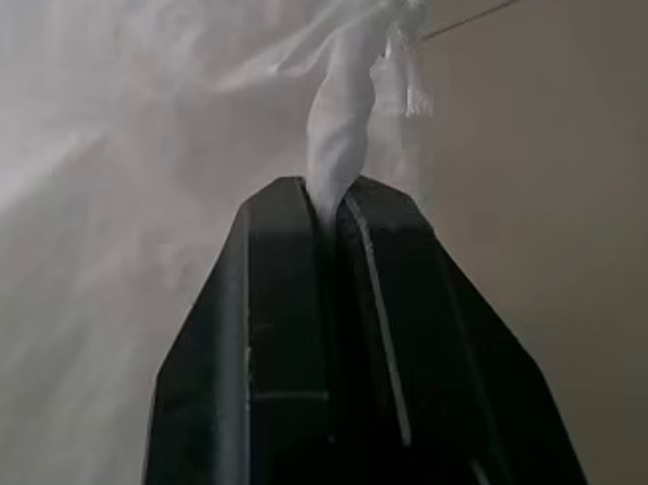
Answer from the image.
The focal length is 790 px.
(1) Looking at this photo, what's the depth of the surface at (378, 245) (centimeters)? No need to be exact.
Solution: Around 7 centimetres.
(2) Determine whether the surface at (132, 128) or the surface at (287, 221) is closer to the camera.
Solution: The surface at (287, 221).
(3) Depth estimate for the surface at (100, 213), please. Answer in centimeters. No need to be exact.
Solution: Around 12 centimetres.
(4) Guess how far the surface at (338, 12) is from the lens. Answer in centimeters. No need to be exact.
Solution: Around 12 centimetres.
